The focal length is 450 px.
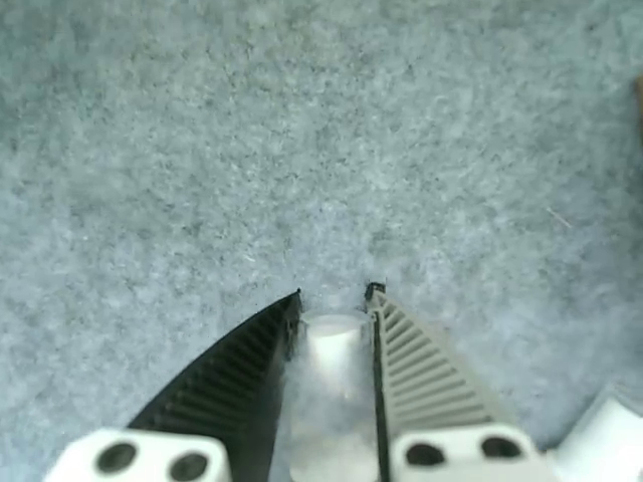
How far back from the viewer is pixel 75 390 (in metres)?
0.143

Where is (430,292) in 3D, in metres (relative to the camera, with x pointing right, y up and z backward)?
(0.029, -0.014, -0.120)

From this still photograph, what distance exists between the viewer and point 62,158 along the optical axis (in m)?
0.124

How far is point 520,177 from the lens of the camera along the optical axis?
111 mm

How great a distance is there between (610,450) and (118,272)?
13.6cm

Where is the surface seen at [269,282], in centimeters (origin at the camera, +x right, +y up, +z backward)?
(-1.4, -1.2, -12.5)

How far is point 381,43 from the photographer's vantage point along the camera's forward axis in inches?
4.22

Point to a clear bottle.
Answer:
(332, 382)

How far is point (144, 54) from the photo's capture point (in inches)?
4.51

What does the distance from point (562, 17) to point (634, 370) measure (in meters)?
0.091

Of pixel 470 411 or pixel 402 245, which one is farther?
pixel 402 245

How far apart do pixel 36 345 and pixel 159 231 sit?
2.26 inches

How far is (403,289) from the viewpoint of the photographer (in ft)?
0.397

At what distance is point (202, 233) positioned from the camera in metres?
0.124

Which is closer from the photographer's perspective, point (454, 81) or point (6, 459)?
point (454, 81)

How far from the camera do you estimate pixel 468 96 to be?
10.8 cm

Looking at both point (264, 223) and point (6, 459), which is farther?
point (6, 459)
